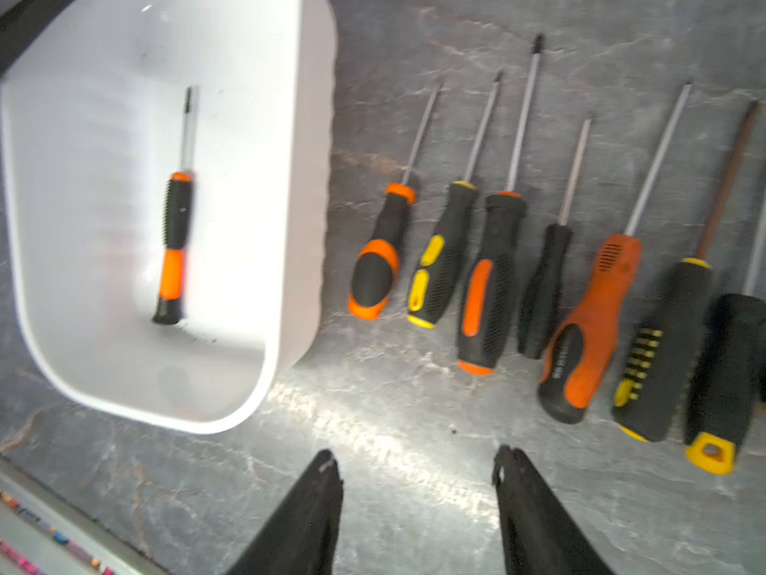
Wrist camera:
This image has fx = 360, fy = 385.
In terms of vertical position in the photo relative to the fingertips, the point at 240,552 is further down.
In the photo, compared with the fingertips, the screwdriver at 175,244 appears higher.
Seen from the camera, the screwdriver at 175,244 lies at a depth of 24.0 cm.
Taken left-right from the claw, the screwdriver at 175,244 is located 16.2 cm left.
